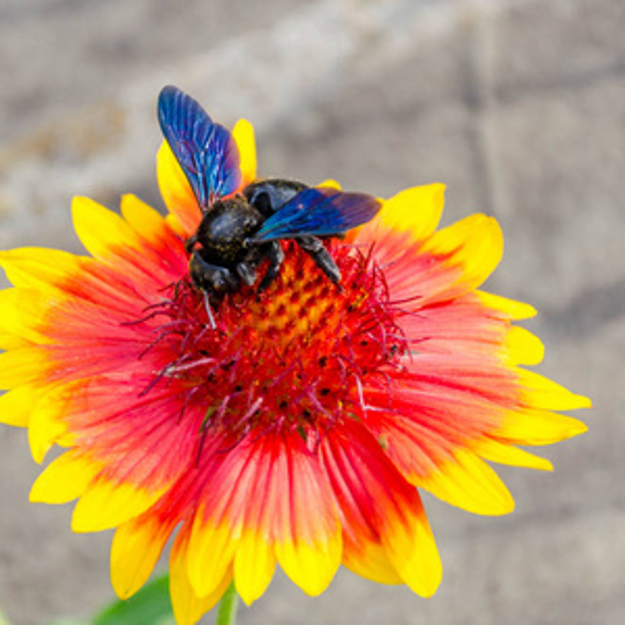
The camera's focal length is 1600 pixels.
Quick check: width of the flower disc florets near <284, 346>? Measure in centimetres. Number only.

2.6

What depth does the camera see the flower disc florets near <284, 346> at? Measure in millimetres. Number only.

170

